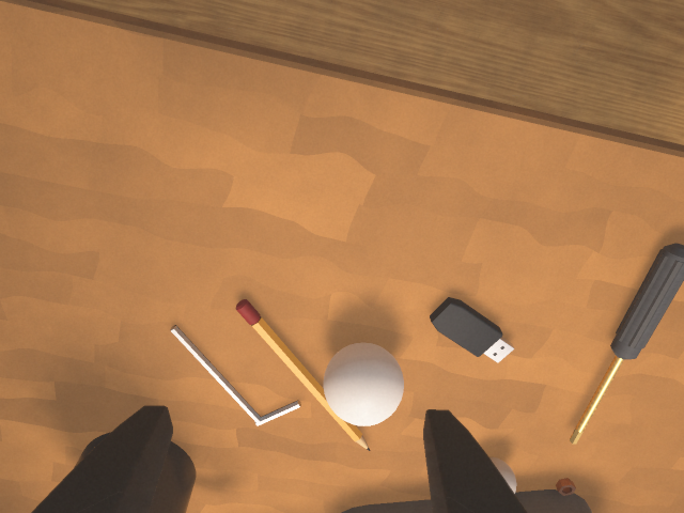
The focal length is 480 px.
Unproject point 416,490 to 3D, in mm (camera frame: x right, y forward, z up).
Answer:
(48, 308, -149)

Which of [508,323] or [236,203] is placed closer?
[236,203]

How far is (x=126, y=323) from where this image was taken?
0.244 m

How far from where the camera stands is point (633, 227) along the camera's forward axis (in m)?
0.222

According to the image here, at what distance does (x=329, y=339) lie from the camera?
250 mm

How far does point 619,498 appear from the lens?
12.38 inches

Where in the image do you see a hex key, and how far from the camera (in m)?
(228, 385), 0.260 m

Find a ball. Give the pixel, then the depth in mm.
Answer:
[363, 384], 219 mm

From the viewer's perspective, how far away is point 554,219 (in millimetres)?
220

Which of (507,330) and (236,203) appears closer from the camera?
(236,203)

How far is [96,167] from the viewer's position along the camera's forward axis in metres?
0.205

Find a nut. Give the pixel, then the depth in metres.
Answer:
(565, 486), 0.300 metres

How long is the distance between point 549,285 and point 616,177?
0.058 m

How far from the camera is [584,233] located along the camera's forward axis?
22.3 centimetres

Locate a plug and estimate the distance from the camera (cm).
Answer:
(470, 329), 23.9 cm

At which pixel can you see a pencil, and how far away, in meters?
(295, 366), 0.249 meters

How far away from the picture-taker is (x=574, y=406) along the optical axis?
27.5 centimetres

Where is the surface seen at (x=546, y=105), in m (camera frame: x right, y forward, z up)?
(0.405, 0.950, 0.299)

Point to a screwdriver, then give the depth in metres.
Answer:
(640, 321), 0.233 metres

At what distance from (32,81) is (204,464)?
0.225 meters

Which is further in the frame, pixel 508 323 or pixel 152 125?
pixel 508 323

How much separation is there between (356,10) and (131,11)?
0.403 metres

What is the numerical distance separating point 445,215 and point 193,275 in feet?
0.399
